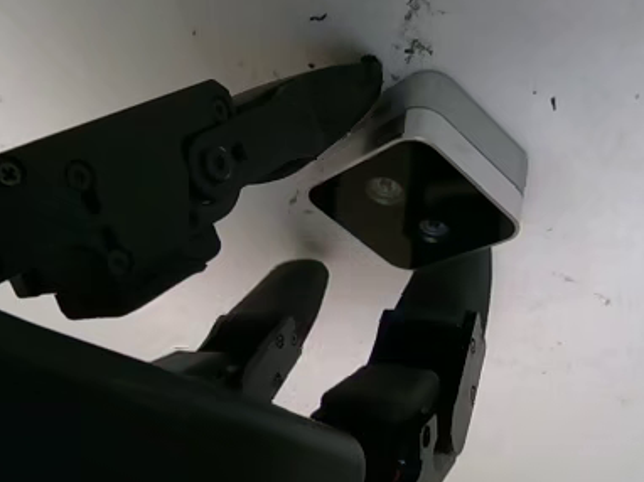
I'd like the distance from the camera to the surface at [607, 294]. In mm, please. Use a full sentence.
In this image, the depth of the surface at [607, 294] is roughly 214 millimetres.
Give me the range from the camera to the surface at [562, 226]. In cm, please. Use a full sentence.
The surface at [562, 226] is at a depth of 19.3 centimetres.
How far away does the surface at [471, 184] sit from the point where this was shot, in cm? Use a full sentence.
The surface at [471, 184] lies at roughly 15.2 centimetres from the camera.
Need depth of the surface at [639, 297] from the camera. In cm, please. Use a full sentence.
The estimated depth of the surface at [639, 297] from the camera is 21.1 centimetres.
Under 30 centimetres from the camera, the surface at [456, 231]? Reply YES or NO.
YES
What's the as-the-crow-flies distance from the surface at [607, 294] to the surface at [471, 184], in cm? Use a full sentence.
The estimated distance from the surface at [471, 184] to the surface at [607, 294] is 9.0 centimetres.
